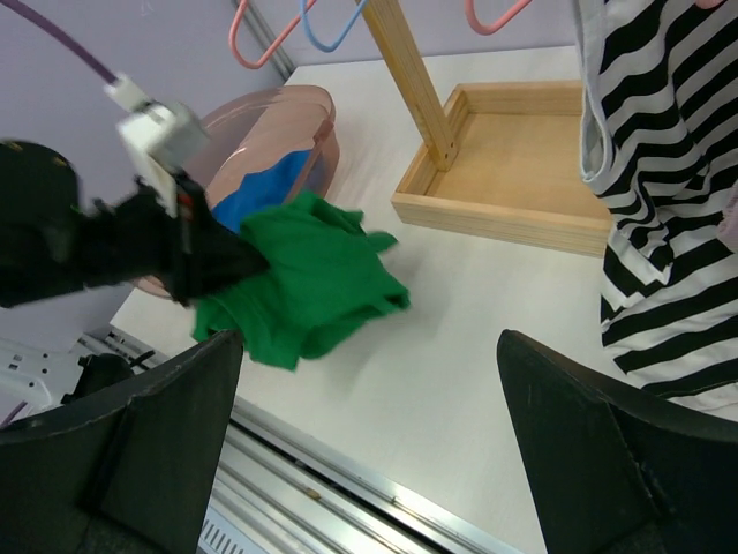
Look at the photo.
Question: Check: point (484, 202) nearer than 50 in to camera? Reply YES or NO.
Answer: YES

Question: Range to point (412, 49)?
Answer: Roughly 535 mm

